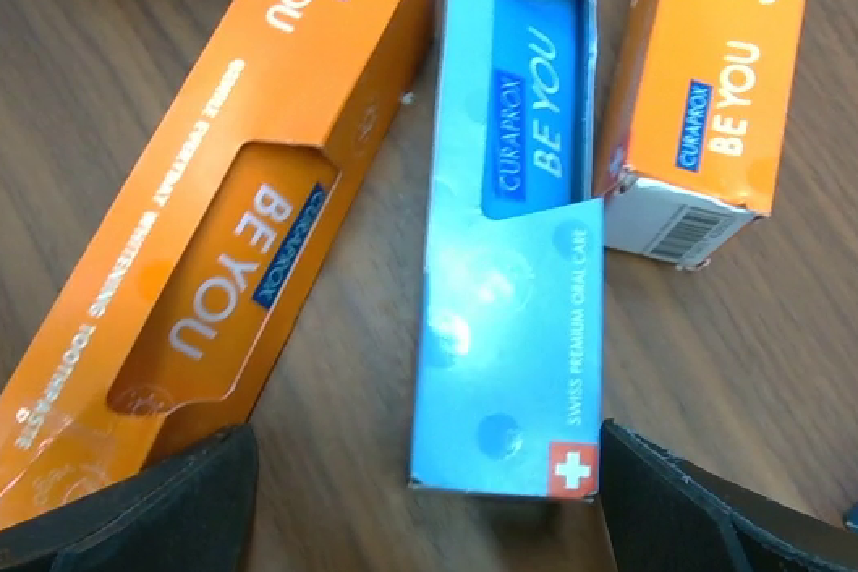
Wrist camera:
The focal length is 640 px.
Operator: If the camera were level and pointing due south, would the orange box seen at (162, 336) be toward the east or west?
(A) west
(B) east
Robot: (B)
Operator: Which side of centre, right or left, is the only one the part of the orange box seen at (162, 336) is absent from?
(A) right
(B) left
Robot: (A)
